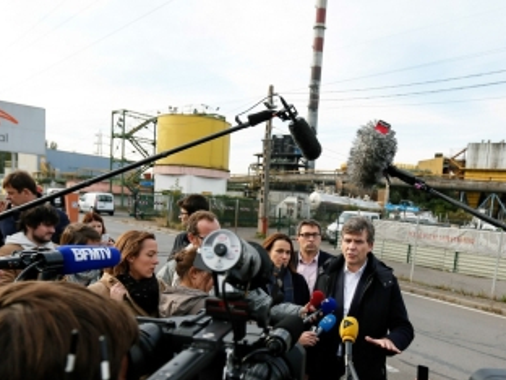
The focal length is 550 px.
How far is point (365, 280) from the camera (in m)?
3.17
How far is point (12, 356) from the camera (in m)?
1.18
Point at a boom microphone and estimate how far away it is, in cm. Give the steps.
Position in the image: (302, 133)
Edge pixels: (281, 98), (317, 158)
Apparent size = sqrt((317 - 281)^2 + (158 - 98)^2) = 70 px
Real size: about 31.5 cm
Distance from the camera = focal length * real size / apparent size = 550 * 31.5 / 70 = 247.5 cm
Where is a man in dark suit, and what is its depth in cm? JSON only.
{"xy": [368, 349], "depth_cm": 315.2}
